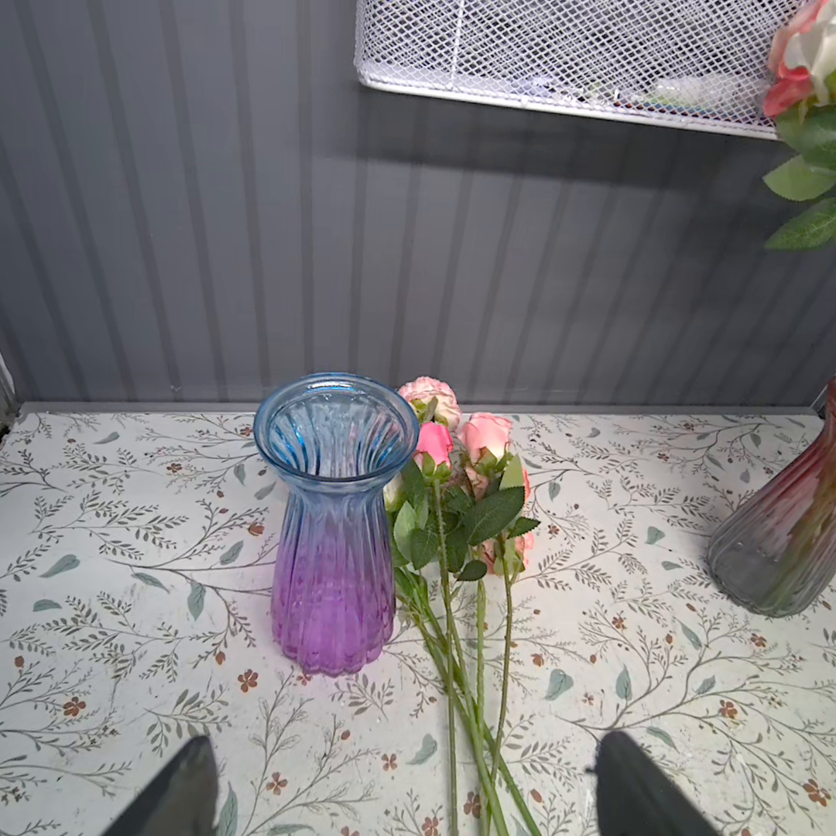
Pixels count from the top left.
Pulled directly away from the camera, would the vase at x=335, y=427 lead the way ahead of the pink bloom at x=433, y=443? Return JSON. Answer: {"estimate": "no"}
Holding the vase still, which way must the gripper be shifted, right or left as the camera sees it, to end up at the vase? Return JSON. Answer: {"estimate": "left"}
If they were exactly equal in size, which would fill more of the frame: the vase or the pink bloom? Return JSON. Answer: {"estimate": "the vase"}
